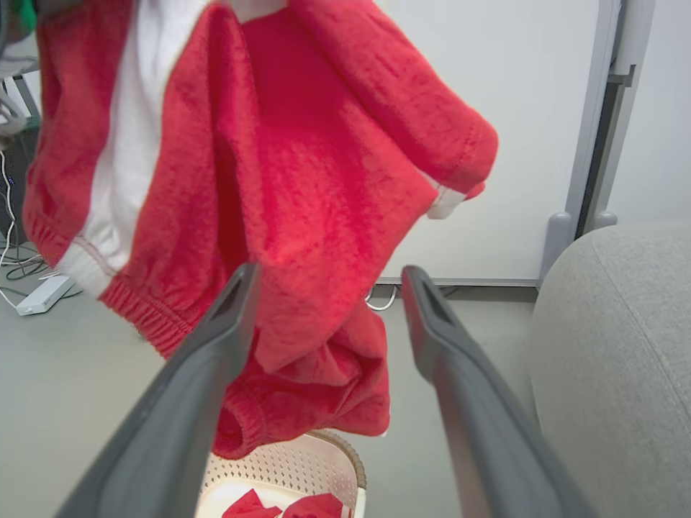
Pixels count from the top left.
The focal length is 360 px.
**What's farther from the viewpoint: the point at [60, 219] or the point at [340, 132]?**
The point at [340, 132]

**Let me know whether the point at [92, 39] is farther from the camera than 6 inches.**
No

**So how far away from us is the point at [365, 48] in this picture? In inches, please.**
4.8 inches

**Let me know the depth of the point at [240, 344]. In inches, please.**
3.3 inches

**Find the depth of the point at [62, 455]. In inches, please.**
24.3 inches

